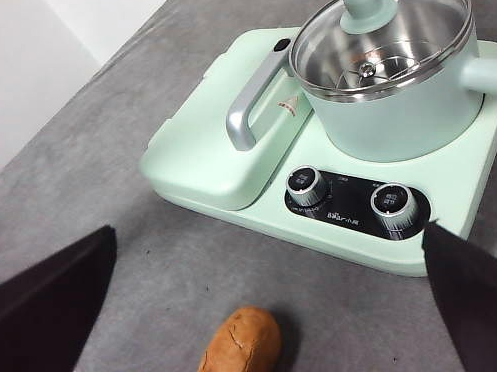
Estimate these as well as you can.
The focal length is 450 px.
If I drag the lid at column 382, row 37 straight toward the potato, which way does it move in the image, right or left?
Left
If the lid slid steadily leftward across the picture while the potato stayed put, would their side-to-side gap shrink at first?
Yes
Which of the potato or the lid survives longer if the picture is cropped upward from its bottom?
The lid
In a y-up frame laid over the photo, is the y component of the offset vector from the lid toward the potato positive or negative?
Negative
